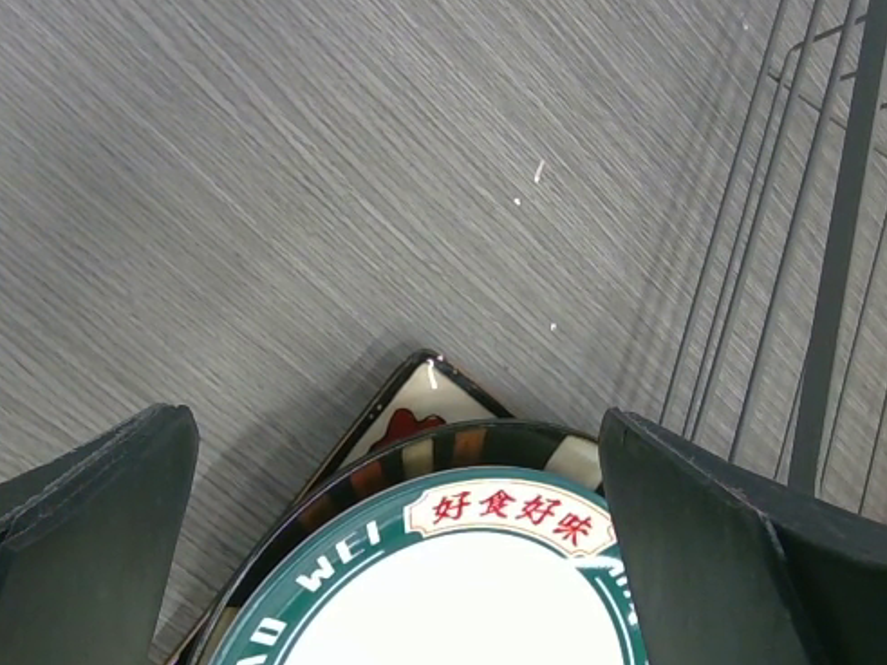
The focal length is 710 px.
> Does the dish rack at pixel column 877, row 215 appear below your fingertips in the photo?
no
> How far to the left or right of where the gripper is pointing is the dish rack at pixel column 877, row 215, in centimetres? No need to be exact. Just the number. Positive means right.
26
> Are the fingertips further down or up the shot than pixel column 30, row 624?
up
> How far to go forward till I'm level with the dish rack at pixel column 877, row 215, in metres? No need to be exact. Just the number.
0.21
